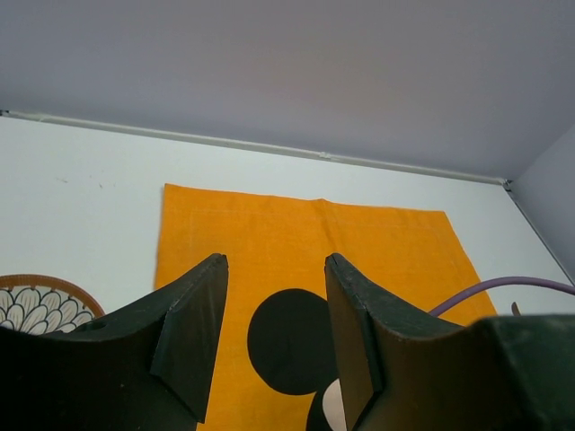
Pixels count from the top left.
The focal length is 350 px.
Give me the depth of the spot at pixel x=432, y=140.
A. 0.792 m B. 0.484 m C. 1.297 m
A. 0.792 m

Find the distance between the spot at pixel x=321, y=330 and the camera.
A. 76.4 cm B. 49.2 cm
B. 49.2 cm

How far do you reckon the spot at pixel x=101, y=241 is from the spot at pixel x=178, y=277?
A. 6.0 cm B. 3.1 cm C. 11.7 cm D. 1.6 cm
C. 11.7 cm

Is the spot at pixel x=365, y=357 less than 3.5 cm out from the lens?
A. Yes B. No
B. No

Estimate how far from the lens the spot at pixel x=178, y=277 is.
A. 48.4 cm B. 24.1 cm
A. 48.4 cm

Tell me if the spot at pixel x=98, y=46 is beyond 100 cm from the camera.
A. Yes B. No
B. No

